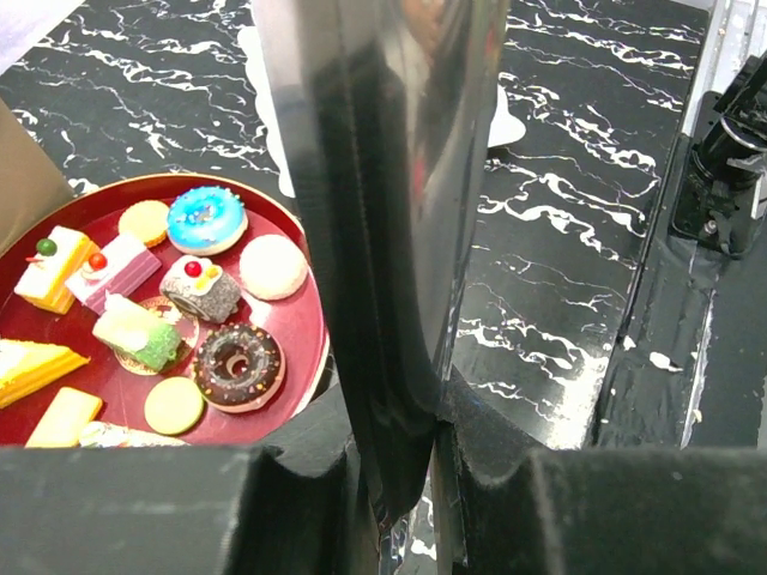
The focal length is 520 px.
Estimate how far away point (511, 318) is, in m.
0.450
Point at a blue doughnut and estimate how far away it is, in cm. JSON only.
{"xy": [206, 218], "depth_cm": 45.1}
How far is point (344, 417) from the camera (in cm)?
9.1
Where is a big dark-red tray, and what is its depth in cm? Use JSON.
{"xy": [294, 330], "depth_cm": 43.8}
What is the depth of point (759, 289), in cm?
46.6
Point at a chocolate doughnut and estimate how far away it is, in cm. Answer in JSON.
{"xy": [237, 365], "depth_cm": 40.0}
